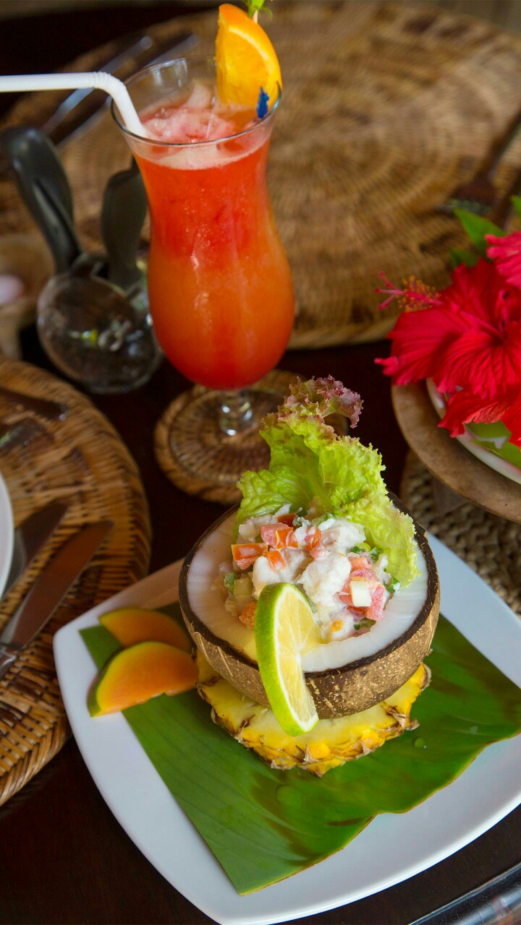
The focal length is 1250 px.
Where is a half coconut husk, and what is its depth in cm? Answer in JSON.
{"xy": [329, 680], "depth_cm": 51.5}
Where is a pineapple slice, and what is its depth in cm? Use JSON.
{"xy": [325, 733], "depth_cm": 55.2}
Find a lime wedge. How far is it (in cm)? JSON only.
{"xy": [286, 655], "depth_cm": 50.9}
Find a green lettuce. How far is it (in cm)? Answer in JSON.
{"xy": [327, 472], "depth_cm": 54.9}
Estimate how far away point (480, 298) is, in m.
0.640
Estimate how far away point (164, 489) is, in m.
0.727
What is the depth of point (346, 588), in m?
0.527
